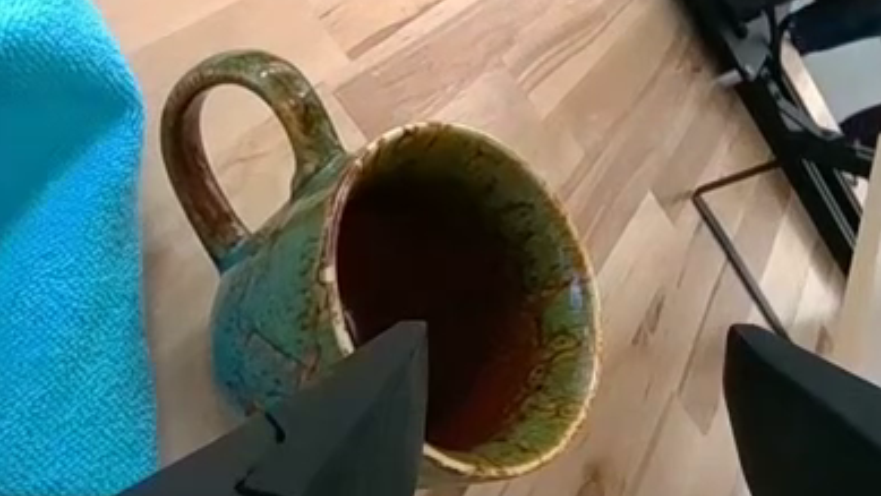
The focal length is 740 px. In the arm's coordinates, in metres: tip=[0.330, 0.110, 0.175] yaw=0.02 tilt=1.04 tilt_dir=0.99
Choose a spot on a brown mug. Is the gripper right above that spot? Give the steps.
Brown mug: pixel (395, 297)
Where the gripper would land: (140, 475)
Error right in the picture: about 0.062 m
Error up in the picture: about 0.065 m
Picture right, in the arm's axes = (cos(yaw), sin(yaw)) = (cos(0.02), sin(0.02)) = (1.000, 0.020)
Picture up, in the arm's axes = (-sin(yaw), cos(yaw)) = (-0.020, 1.000)
Move = error right * picture right + error up * picture up = 0.062 * (1.000, 0.020) + 0.065 * (-0.020, 1.000) = (0.061, 0.066) m
New position = tip + move = (0.330, 0.110) + (0.061, 0.066) = (0.391, 0.176) m
Length of the move = sqrt(0.061^2 + 0.066^2) = 0.090 m
Lined up (within 0.02 m)? 0.090 >= 0.02, so no
